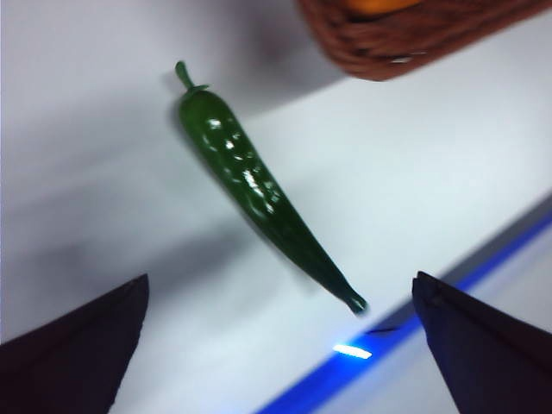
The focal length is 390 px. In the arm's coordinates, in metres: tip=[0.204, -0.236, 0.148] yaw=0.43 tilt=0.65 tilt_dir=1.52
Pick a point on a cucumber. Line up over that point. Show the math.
Cucumber: at (260, 191)
Going straight down, the gripper lands at: (219, 288)
Error right in the image ~ 0.016 m
Error up in the image ~ 0.056 m
Image right, in the arm's axes = (cos(yaw), sin(yaw)) = (cos(0.43), sin(0.43)) = (0.909, 0.417)
Image up, in the arm's axes = (-sin(yaw), cos(yaw)) = (-0.417, 0.909)
Move = error right * image right + error up * image up = 0.016 * (0.909, 0.417) + 0.056 * (-0.417, 0.909) = (-0.009, 0.058) m
Target = tip + move = (0.204, -0.236) + (-0.009, 0.058) = (0.195, -0.178) m
Length of the move = sqrt((-0.009)**2 + 0.058**2) = 0.059 m
Lined up already (within 0.02 m)? 0.059 >= 0.02, so no
